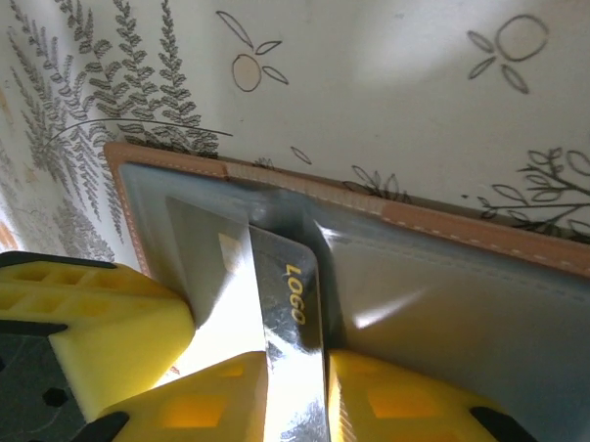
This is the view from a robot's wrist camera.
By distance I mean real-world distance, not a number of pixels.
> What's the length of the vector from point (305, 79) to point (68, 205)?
Around 17.1 cm
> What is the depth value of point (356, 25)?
Around 6.3 cm
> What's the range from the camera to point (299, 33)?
Around 7.0 cm
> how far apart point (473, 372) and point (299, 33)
Around 7.1 cm
